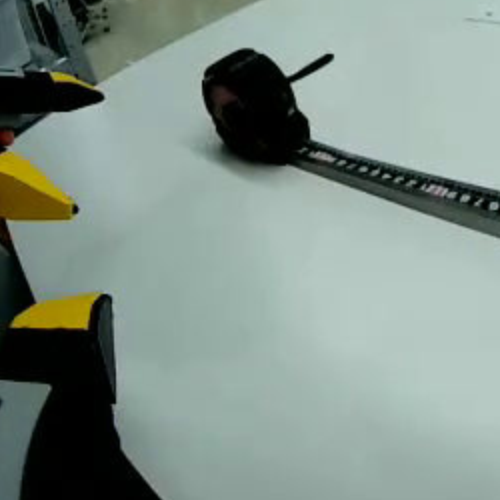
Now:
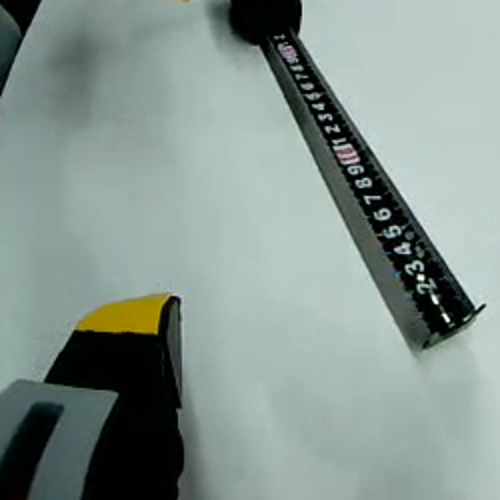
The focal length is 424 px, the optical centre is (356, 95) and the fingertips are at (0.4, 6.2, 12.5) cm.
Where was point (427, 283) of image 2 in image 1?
out of view
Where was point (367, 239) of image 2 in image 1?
[498, 225]
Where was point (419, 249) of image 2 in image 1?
out of view
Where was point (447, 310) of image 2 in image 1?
out of view
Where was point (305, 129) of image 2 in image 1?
[392, 198]
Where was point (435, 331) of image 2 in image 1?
out of view
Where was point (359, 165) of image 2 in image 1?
[450, 191]
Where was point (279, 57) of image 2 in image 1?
[316, 163]
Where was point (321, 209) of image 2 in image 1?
[448, 234]
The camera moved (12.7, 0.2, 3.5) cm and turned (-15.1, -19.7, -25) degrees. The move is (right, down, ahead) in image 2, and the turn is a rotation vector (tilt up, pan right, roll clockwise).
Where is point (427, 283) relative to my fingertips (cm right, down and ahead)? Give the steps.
Same point in image 1: out of view, so can't triangulate
Depth ≈ 15.9 cm
Right of the camera ≈ 2.9 cm
Down from the camera ≈ 7.6 cm
Offset = (right, down, depth) - fingertips = (2.9, 7.6, 15.9) - (0.4, 6.2, 12.5) = (2.5, 1.4, 3.4) cm
If I closed now, would that point be between the fingertips? no
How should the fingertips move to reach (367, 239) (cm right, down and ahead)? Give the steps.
Same point in image 1: (498, 225)
Lens distortion: significant, but it mostly cancels in the depth
Without the rotation = (498, 225) rotated by (15.1, 19.7, 25) degrees = (611, 208)
Shift in x = 611 - 367 = 244 px
Pixels from centre = 611 - 356 = 255 px
Depth = (focal length × move right - pixels from centre × move ahead) / shift = (424 × 12.7 - 255 × 3.5) / 244 = (5384.8 - 892.5) / 244 = 4492.3 / 244 = 18.4 cm
Right of the camera ≈ 0.5 cm
Down from the camera ≈ 6.5 cm
Offset = (right, down, depth) - fingertips = (0.5, 6.5, 18.4) - (0.4, 6.2, 12.5) = (0.1, 0.3, 5.9) cm
If I closed now, would that point be between the fingertips? no
